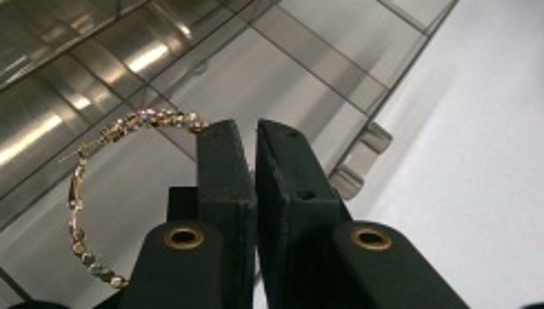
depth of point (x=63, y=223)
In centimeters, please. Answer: The depth is 18.0cm.
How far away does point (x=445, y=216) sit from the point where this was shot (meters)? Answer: Maybe 0.239m.
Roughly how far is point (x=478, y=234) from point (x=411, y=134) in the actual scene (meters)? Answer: ~0.057m
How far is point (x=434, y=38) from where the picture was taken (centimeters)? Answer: Looks like 31.3cm.
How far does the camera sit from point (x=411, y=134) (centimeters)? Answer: Roughly 26.3cm.
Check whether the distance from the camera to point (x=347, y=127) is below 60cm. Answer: yes
